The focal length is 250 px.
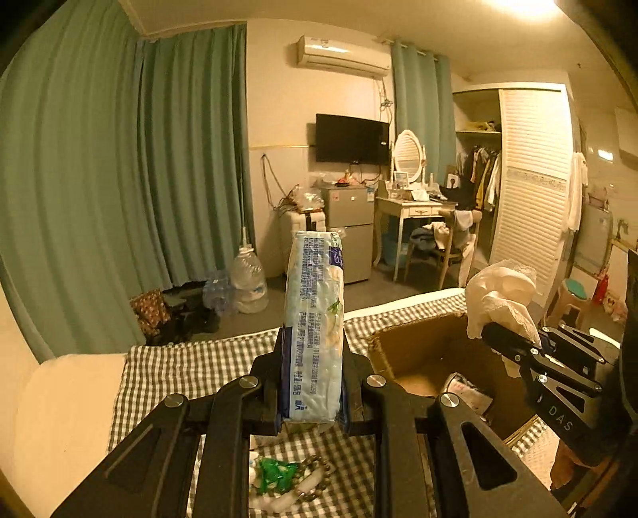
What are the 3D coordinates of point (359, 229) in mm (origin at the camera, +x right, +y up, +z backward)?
(401, 348, -1898)

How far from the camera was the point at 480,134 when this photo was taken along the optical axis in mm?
1918

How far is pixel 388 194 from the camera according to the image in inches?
79.45

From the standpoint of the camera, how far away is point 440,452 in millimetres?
50

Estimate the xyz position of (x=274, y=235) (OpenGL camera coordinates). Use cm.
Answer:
(-29.7, 32.8, -211.3)

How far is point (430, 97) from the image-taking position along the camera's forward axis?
6.185 feet

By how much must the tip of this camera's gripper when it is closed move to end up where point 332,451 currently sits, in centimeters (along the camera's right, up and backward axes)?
(4.0, -26.7, -20.6)

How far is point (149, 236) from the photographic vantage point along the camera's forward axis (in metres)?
1.729

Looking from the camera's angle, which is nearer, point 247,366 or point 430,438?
point 430,438

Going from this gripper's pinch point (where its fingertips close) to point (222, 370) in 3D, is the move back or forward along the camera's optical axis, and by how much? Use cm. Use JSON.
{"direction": "forward", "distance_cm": 34.8}

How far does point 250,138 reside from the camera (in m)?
1.747

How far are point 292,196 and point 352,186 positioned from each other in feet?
1.579

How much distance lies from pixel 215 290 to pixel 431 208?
188.5 cm

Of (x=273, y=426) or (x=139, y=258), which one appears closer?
(x=273, y=426)

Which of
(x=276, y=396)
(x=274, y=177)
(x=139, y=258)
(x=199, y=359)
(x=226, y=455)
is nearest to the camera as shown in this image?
(x=226, y=455)

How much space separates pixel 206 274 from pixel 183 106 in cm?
152.4

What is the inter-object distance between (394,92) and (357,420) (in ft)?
8.961

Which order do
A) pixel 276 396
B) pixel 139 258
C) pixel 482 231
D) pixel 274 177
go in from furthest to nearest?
pixel 482 231 > pixel 274 177 > pixel 139 258 > pixel 276 396

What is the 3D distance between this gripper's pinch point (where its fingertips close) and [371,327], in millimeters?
509

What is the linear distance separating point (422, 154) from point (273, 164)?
4.902ft

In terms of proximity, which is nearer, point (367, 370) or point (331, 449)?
point (367, 370)

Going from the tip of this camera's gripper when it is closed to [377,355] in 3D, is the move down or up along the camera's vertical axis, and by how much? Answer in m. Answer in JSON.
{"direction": "down", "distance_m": 0.092}

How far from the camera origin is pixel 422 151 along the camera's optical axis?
2.088 meters

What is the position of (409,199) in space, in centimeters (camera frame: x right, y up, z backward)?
(90.8, 67.1, -202.1)

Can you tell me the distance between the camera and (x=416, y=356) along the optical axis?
45.2cm

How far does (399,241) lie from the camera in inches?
78.08

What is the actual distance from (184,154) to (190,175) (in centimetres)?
18.7
